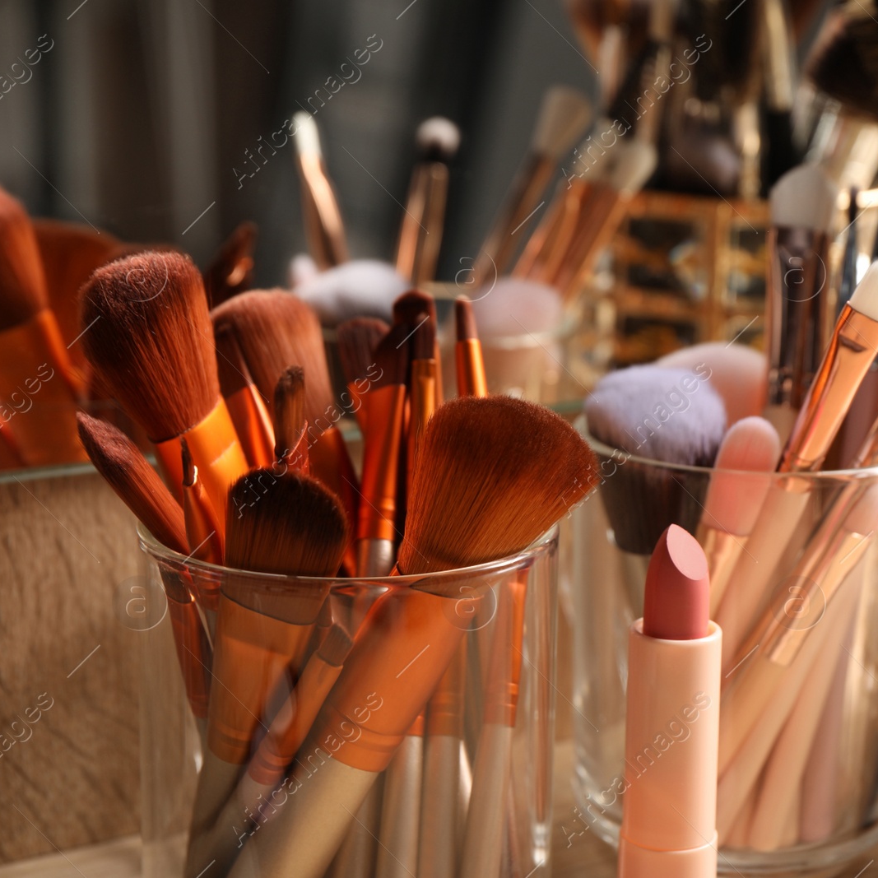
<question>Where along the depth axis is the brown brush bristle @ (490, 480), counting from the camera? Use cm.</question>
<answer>41.9</answer>
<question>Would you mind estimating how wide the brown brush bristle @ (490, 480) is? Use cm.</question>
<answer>3.6</answer>
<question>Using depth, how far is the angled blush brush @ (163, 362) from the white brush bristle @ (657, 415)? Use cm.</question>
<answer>12.9</answer>
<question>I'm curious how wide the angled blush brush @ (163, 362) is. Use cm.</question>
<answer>2.6</answer>
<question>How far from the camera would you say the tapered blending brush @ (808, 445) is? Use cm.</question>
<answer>47.4</answer>
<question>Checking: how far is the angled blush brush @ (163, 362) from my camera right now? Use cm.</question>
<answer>42.7</answer>
